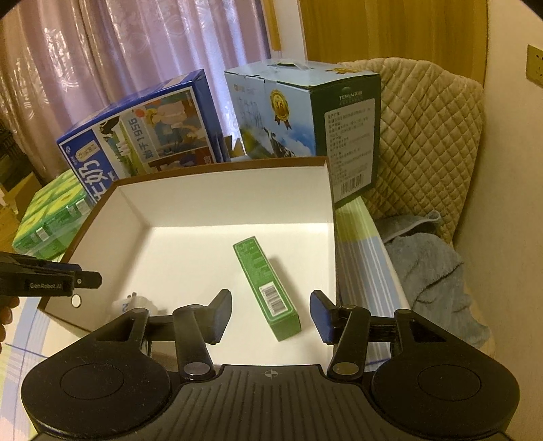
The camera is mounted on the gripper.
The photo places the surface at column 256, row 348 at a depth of 10.8 inches.
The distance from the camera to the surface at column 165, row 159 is 14.8 inches.
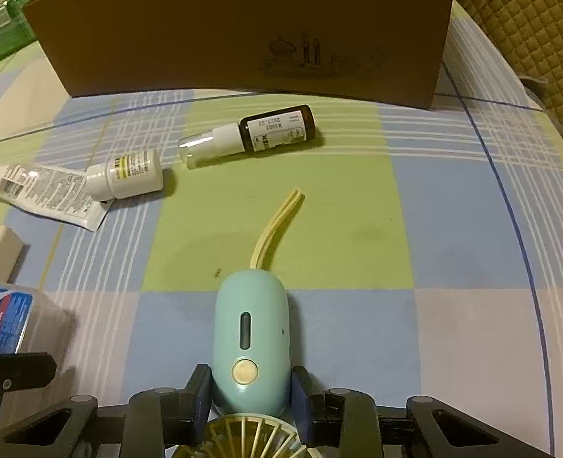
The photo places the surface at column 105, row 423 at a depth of 3.0 inches.
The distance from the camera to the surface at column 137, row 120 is 11.6 inches.
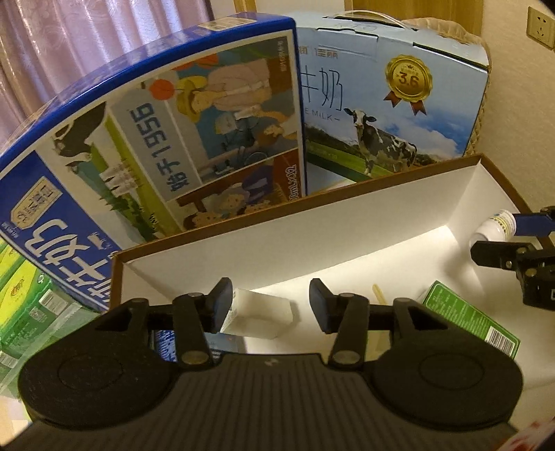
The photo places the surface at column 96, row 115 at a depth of 4.8 inches.
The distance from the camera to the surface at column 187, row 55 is 4.8 inches.
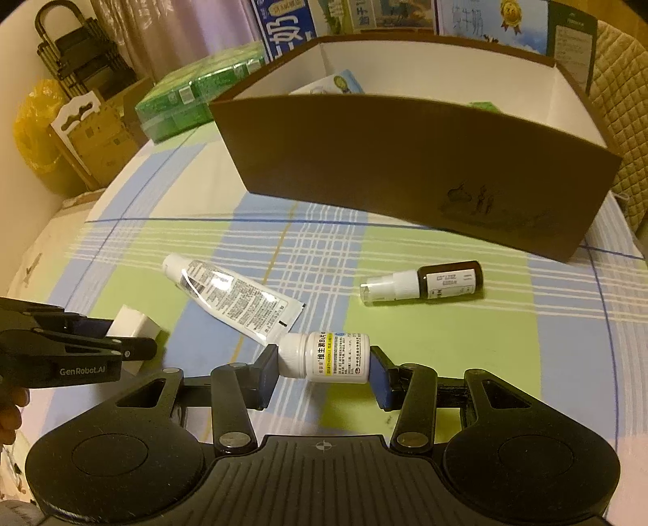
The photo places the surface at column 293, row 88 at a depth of 13.3 inches.
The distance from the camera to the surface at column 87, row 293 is 12.0 inches.
